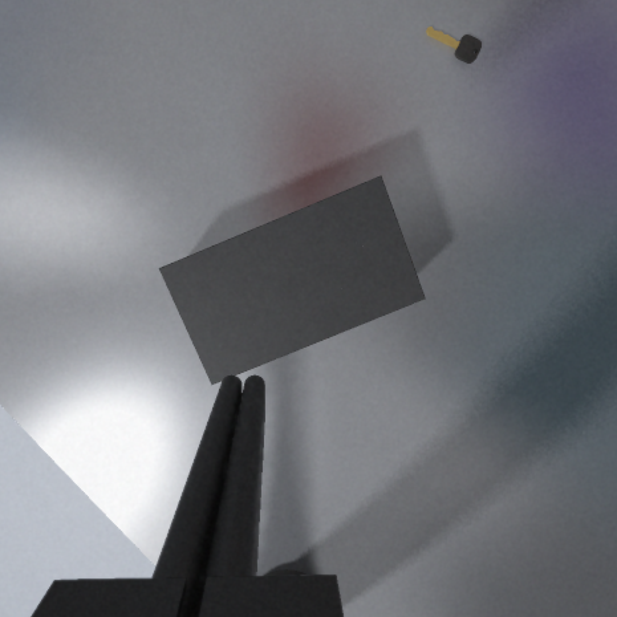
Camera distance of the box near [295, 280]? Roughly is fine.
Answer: It's roughly 28 cm from the lens.
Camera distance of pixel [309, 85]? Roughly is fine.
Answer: It's roughly 32 cm from the lens.
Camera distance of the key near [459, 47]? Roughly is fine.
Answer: It's roughly 32 cm from the lens.
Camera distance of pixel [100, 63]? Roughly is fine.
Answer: It's roughly 30 cm from the lens.
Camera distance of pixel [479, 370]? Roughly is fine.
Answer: It's roughly 37 cm from the lens.
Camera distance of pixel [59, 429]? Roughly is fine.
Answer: It's roughly 34 cm from the lens.
